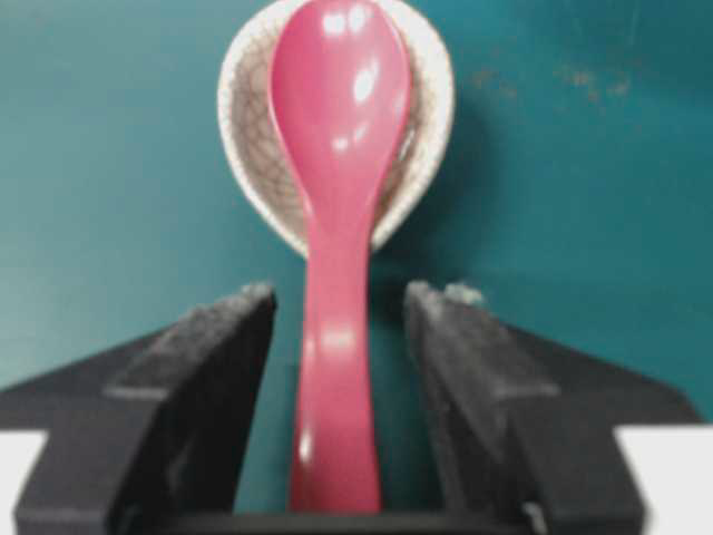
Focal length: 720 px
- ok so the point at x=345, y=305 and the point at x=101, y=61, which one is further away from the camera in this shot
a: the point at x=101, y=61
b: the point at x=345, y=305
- a
